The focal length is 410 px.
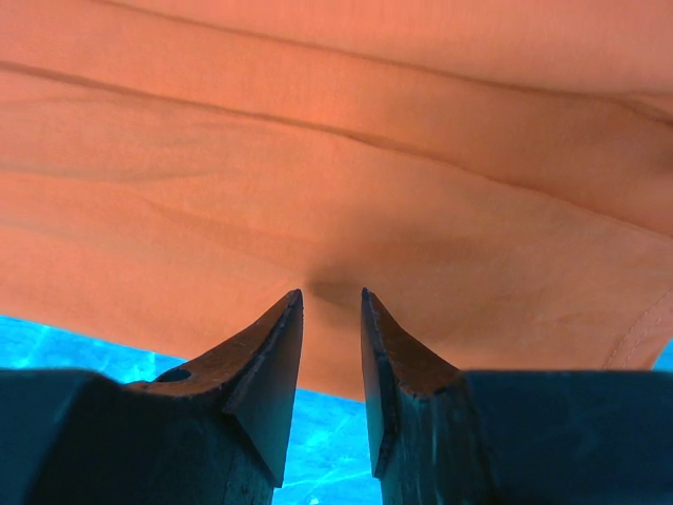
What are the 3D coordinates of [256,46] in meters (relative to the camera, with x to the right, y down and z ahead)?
(-0.028, -0.065, 0.132)

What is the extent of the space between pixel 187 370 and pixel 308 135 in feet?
0.296

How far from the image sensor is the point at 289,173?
14.7 centimetres

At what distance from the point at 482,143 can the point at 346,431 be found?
0.481ft

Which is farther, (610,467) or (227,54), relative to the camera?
(227,54)

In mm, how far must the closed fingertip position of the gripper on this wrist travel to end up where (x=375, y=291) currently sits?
23

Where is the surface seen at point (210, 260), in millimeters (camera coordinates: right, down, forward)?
(-53, 4, 164)

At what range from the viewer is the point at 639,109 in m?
0.133

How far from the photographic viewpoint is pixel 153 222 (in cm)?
15.8

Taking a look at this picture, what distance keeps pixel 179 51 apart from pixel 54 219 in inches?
3.30

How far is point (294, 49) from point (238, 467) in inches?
4.66

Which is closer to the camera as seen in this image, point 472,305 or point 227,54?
point 227,54

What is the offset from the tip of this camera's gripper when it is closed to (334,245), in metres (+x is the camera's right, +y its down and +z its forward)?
(0.002, -0.020, 0.008)

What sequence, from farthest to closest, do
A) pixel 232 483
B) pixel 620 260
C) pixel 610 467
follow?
pixel 620 260, pixel 232 483, pixel 610 467

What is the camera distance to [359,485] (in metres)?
0.218

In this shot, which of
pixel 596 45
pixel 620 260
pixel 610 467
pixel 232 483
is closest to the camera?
pixel 610 467

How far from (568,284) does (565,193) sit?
3.6 cm

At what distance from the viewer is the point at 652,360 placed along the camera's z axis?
0.167 metres

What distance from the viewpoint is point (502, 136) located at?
139mm

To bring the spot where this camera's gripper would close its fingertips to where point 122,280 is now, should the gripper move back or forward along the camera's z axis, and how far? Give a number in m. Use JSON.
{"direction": "forward", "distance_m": 0.022}

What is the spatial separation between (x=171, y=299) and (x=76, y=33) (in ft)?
0.329

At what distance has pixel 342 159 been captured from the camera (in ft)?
0.472

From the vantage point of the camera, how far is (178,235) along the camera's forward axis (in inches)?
6.30

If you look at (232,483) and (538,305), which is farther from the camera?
(538,305)

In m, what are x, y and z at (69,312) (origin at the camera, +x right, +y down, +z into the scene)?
(-0.120, 0.027, 0.179)

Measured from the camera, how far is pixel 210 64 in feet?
0.440

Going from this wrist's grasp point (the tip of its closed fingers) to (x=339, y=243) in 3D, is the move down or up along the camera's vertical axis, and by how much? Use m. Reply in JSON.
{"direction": "up", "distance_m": 0.021}
